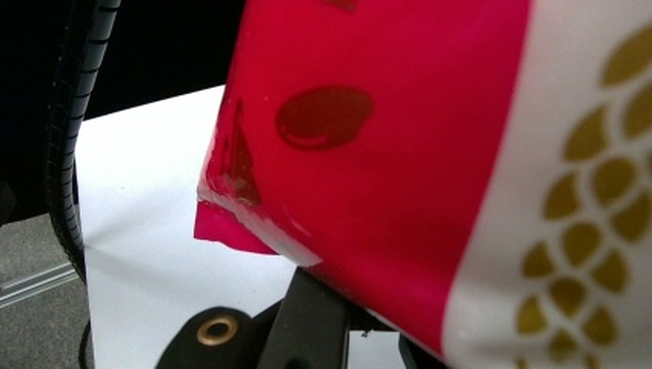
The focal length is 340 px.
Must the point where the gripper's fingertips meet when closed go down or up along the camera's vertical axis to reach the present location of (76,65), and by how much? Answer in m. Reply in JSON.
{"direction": "up", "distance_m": 0.043}

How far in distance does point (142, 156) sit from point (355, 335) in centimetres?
24.0

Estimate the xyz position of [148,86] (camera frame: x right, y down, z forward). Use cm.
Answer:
(-39.4, -21.7, 74.0)

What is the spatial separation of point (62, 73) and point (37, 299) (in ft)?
3.938

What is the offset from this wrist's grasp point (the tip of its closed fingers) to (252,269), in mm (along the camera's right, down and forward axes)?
(-51, 44, 84)

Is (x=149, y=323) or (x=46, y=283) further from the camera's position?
(x=46, y=283)

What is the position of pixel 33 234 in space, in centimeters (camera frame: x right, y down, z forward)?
(-102.8, 17.7, 116.6)

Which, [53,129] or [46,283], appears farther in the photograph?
[46,283]

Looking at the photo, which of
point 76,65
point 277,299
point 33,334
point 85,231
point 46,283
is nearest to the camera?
point 76,65

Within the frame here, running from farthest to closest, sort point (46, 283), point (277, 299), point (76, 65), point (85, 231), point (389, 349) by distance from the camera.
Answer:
point (46, 283) → point (85, 231) → point (277, 299) → point (389, 349) → point (76, 65)

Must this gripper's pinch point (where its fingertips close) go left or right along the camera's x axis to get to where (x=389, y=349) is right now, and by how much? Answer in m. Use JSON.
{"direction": "right", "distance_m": 0.022}

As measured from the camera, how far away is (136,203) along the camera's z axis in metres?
0.246

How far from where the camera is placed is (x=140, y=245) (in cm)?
21.5

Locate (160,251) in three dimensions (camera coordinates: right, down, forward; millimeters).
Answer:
(-104, 42, 210)

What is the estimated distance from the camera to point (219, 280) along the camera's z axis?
7.56 inches

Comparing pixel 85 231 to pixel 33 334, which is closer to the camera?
pixel 85 231

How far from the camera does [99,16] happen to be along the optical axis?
96mm

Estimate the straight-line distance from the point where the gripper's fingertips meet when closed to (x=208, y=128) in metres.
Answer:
0.252

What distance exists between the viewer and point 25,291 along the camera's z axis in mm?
984

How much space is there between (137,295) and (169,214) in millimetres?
65

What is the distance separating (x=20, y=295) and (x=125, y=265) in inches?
44.19

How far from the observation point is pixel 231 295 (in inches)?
7.24

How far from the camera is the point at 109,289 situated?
0.622 ft

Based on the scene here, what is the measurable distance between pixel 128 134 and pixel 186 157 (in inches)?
3.24

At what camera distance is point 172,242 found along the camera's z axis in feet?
0.708

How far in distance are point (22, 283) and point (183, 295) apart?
1200 millimetres

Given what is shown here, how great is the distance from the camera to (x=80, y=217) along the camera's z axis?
237 mm
